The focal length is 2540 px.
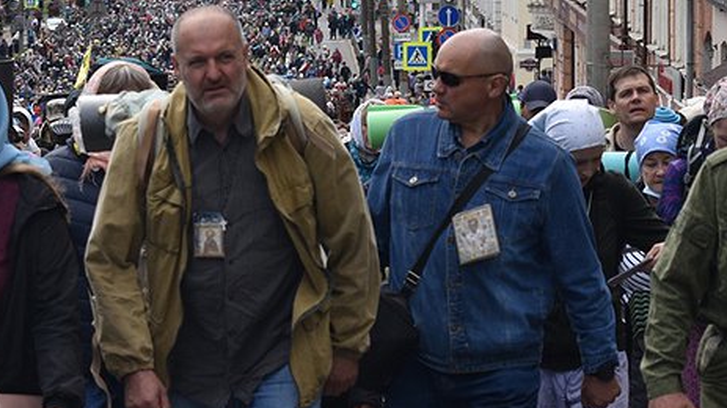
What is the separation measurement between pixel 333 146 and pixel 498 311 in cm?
77

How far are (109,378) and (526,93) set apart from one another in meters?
6.52

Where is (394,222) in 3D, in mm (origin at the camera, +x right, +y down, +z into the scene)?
(91, 53, 7428)

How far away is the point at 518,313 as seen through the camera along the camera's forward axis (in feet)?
23.8

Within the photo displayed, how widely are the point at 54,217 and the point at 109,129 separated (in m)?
1.07

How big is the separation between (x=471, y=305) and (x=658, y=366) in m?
0.79

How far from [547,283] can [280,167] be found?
1.01 metres

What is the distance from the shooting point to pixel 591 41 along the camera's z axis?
25.1 metres

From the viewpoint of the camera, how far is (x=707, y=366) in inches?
259

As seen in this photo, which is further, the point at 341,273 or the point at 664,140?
the point at 664,140

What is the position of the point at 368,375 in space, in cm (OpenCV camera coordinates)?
(1, 49, 720)

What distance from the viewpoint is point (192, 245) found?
6.75m

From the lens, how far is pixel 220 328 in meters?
6.77

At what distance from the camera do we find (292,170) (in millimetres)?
6776

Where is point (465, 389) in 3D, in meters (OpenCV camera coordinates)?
(0.29, 0.53, 7.28)

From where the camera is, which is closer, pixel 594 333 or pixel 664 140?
pixel 594 333

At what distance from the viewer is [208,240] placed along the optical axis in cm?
673

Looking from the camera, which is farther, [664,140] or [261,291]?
[664,140]

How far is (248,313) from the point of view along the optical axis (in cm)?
675

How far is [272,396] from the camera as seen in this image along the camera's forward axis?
6.80 meters

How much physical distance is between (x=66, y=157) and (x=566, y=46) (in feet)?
157
